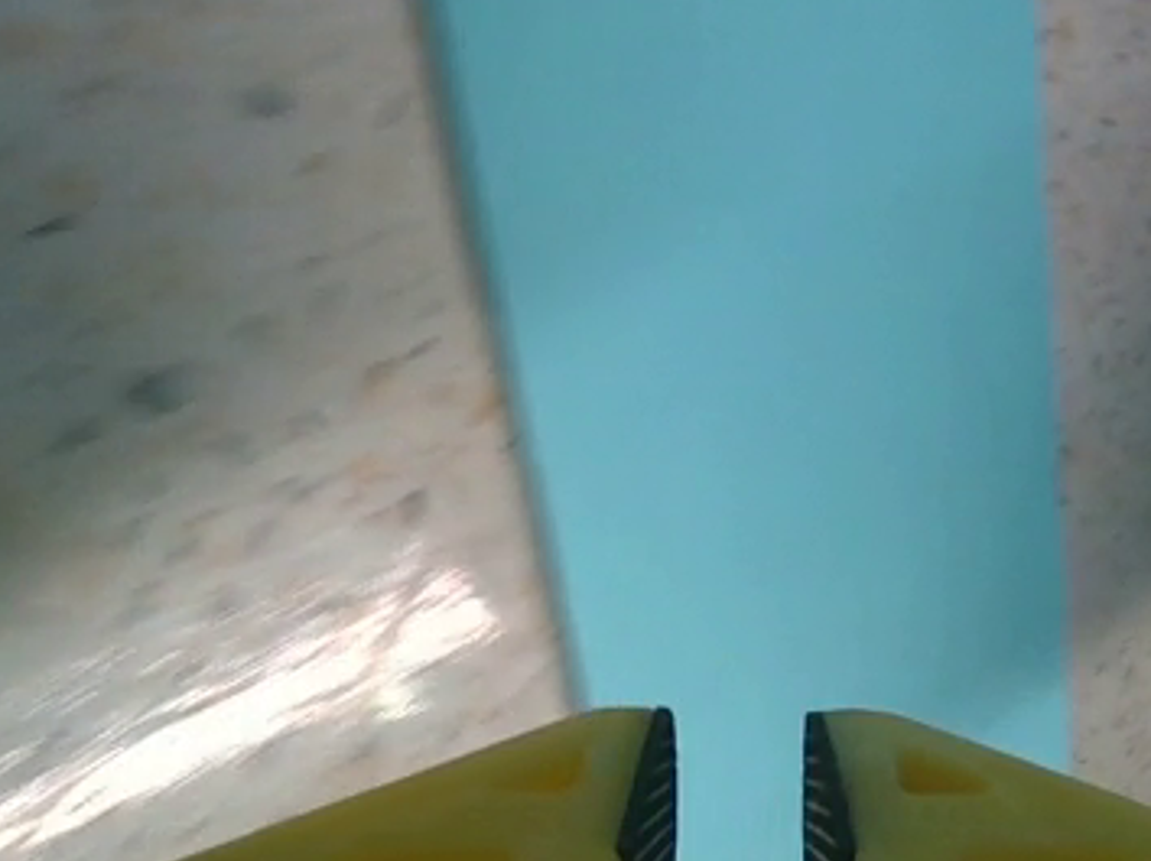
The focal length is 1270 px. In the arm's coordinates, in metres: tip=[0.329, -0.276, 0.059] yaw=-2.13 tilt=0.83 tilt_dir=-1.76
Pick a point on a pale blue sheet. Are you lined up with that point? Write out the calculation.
Pale blue sheet: pixel (733, 17)
Going straight down, the gripper lands at: (402, 582)
Gap right in the picture ≈ 0.044 m
Gap up in the picture ≈ 0.056 m
Picture right, in the arm's axes = (cos(yaw), sin(yaw)) = (cos(-2.13), sin(-2.13)) = (-0.531, -0.848)
Picture up, in the arm's axes = (-sin(yaw), cos(yaw)) = (0.848, -0.531)
Move = gap right * picture right + gap up * picture up = 0.044 * (-0.531, -0.848) + 0.056 * (0.848, -0.531) = (0.024, -0.067) m
New position = tip + move = (0.329, -0.276) + (0.024, -0.067) = (0.353, -0.343) m
Distance to move = sqrt(0.024^2 + (-0.067)^2) = 0.071 m
Lined up (within 0.02 m)? 0.071 >= 0.02, so no
